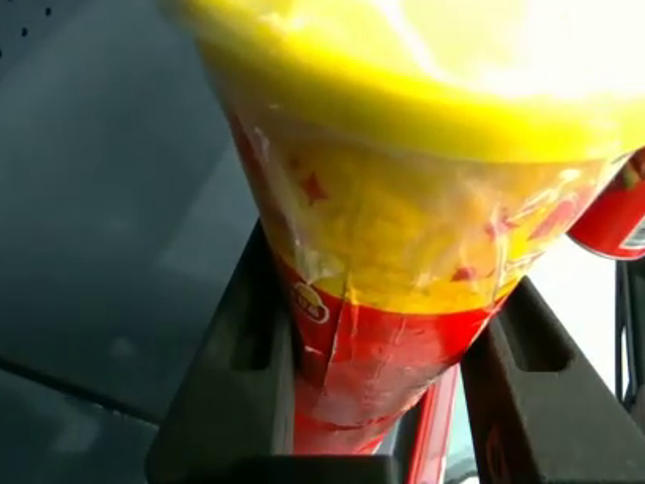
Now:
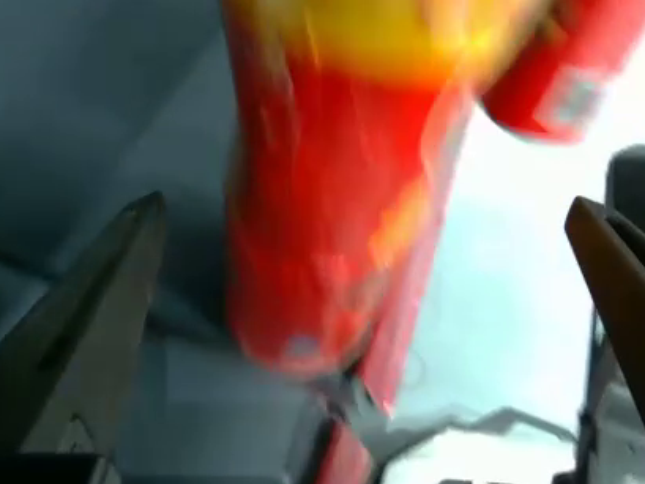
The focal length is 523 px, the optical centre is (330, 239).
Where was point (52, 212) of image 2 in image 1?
[89, 327]
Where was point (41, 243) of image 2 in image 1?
[80, 362]
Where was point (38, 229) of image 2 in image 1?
[76, 347]
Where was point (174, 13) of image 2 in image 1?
[194, 107]
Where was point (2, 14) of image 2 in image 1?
[27, 120]
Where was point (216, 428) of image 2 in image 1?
out of view
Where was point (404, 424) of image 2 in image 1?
hidden
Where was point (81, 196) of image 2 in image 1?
[117, 308]
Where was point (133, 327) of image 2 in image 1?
on the gripper
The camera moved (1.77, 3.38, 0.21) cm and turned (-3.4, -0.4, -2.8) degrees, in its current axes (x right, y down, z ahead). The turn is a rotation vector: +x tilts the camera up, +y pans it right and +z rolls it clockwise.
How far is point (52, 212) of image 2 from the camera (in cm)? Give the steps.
In image 1: (89, 327)
Lens distortion: small
With the camera's turn undone = (89, 327) rotated by (3.4, 0.4, 2.8) degrees = (92, 284)
Shift in y = 284 - 212 = 72 px
Pixels from centre = 284 - 239 = 45 px
Depth = (focal length * move down - pixels from centre * move ahead) / shift = (523 * 3.38 - 45 * 0.21) / 72 = (1767.74 - 9.45) / 72 = 1758.29 / 72 = 24.4 cm
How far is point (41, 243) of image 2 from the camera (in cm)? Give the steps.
In image 1: (80, 362)
Lens distortion: small
With the camera's turn undone = (80, 362) rotated by (3.4, 0.4, 2.8) degrees = (82, 317)
Shift in y = 317 - 243 = 74 px
Pixels from centre = 317 - 239 = 78 px
Depth = (focal length * move down - pixels from centre * move ahead) / shift = (523 * 3.38 - 78 * 0.21) / 74 = (1767.74 - 16.38) / 74 = 1751.36 / 74 = 23.7 cm
